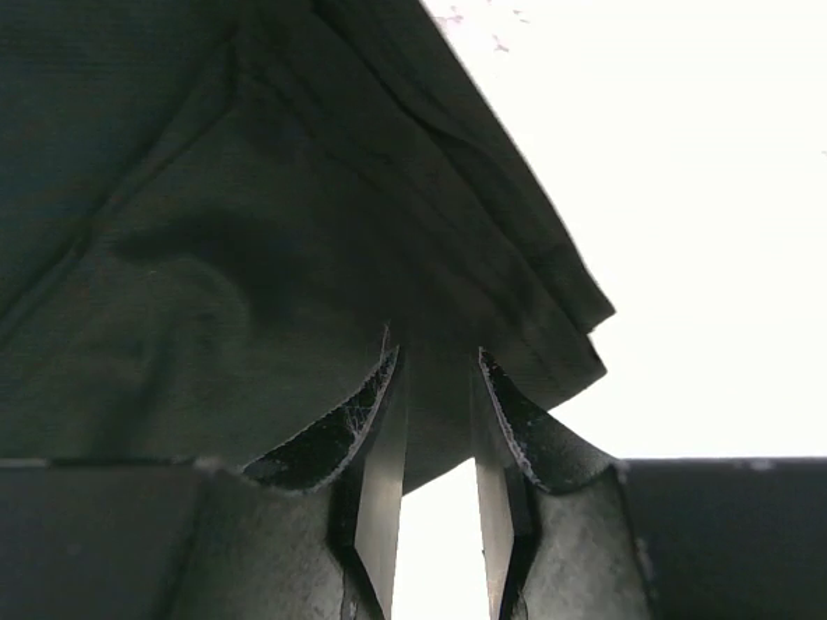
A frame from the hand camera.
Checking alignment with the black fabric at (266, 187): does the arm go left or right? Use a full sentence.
The side of the gripper that the black fabric at (266, 187) is on is the left.
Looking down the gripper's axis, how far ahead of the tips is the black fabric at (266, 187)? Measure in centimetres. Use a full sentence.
Along where the gripper points, the separation between its tips and the black fabric at (266, 187) is 2.2 cm.
